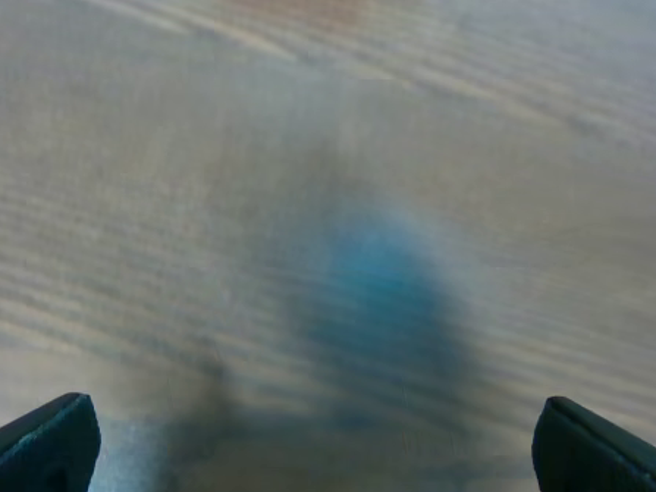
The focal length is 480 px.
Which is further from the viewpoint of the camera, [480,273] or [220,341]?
[480,273]

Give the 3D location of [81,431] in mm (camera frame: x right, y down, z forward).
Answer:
(-47, 35, 89)

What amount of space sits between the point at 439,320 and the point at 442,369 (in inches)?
0.81

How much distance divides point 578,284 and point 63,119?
25.2 centimetres

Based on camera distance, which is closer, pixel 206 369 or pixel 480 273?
pixel 206 369

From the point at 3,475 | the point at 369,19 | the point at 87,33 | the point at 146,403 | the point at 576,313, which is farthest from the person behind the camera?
the point at 369,19

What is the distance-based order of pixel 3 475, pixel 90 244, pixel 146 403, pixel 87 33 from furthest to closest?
pixel 87 33 → pixel 90 244 → pixel 146 403 → pixel 3 475

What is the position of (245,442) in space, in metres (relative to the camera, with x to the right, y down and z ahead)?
(-0.029, 0.069, 0.166)

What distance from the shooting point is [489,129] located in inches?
10.36

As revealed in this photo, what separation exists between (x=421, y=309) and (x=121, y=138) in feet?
0.512

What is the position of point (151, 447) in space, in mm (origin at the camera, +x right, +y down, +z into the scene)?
(-61, 69, 160)

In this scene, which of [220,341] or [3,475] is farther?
[220,341]

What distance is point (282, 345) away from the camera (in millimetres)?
185

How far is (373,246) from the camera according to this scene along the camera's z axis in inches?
8.44

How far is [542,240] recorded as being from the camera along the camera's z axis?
23.3cm

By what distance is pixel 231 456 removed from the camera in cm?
16.3

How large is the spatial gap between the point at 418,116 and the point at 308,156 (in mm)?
69

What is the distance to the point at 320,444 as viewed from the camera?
17.1 centimetres

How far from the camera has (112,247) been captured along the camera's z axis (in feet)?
0.628

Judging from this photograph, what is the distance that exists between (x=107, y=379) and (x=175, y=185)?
8.7cm

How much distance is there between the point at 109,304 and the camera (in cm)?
18.1

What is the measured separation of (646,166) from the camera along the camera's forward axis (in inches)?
10.68

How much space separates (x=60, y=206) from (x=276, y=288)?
97mm
